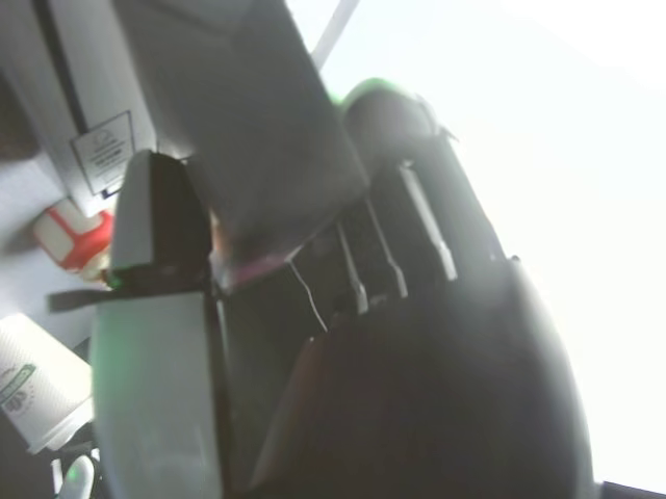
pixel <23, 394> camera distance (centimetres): 32
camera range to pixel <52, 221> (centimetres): 22
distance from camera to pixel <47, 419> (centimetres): 32
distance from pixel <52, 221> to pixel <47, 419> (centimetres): 23
